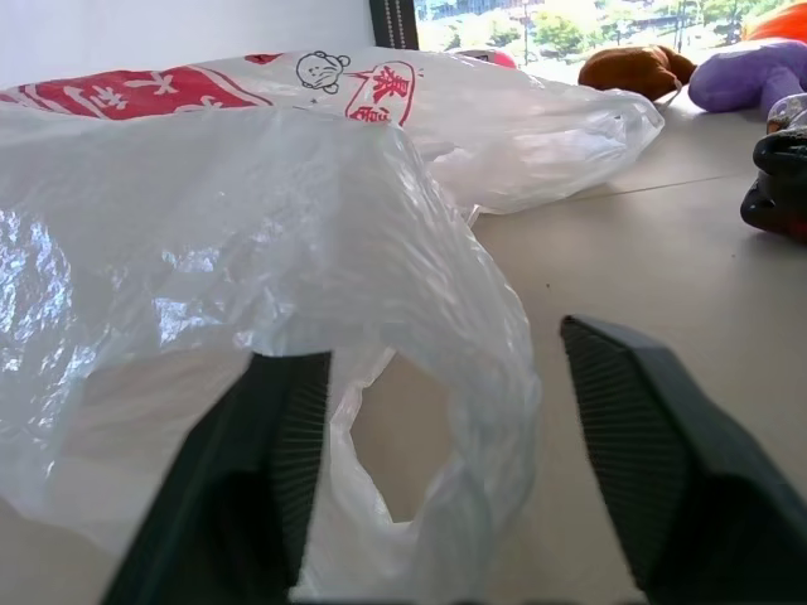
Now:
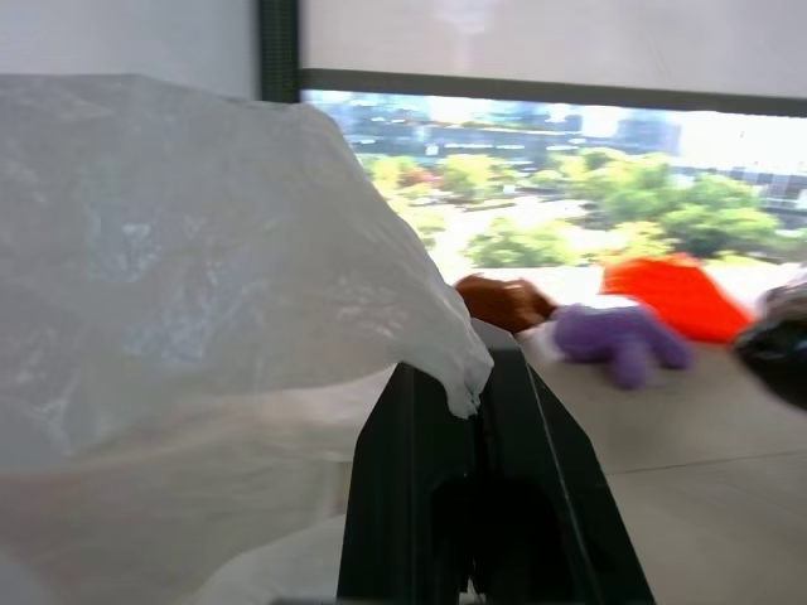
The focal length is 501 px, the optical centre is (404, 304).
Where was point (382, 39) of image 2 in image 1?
out of view
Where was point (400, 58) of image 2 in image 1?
out of view
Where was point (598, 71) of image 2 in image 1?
out of view
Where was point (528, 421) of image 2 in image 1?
on the gripper
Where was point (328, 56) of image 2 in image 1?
out of view
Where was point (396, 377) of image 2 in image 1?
on the gripper
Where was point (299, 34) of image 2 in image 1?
out of view
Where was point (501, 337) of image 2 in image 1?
on the gripper
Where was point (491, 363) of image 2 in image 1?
on the gripper
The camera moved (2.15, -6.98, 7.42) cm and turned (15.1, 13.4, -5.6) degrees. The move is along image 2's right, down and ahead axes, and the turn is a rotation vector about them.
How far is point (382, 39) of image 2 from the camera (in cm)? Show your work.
Match in image 1: out of view, so can't triangulate
Depth by eye ≈ 71.8 cm
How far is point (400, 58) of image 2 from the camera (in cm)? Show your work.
Match in image 1: out of view, so can't triangulate
Depth by eye ≈ 73.6 cm
